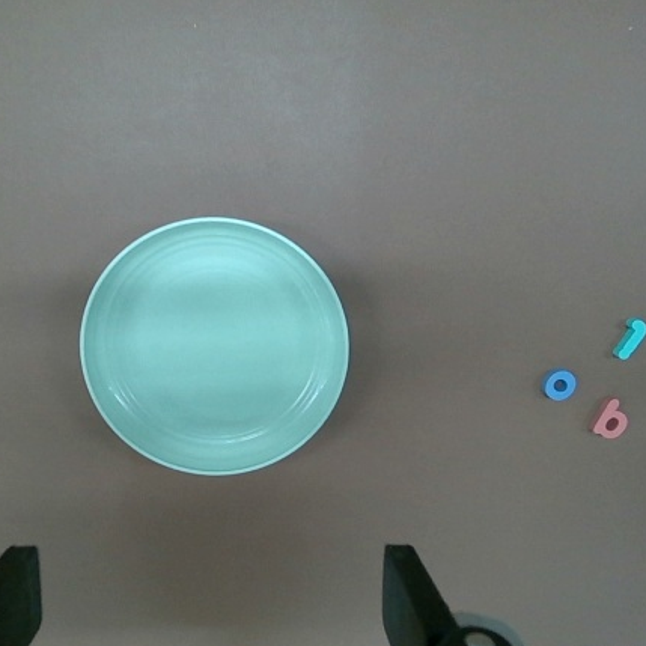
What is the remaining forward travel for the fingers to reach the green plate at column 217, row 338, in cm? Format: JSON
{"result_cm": 28.9}
